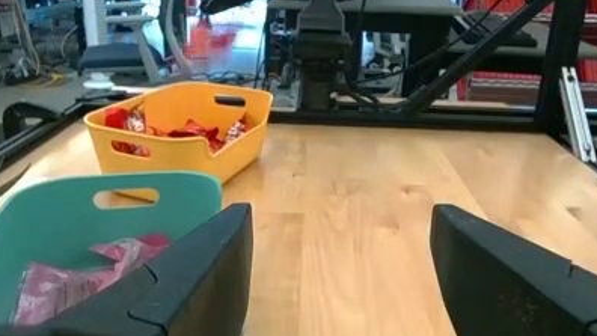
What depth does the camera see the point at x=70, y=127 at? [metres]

0.705 metres.

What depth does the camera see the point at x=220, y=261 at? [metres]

0.076 metres.

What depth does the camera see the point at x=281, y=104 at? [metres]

0.812 metres.

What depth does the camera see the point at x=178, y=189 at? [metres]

0.390 metres.

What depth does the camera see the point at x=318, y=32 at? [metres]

0.714 metres.

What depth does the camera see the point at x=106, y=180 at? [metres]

0.379 metres.

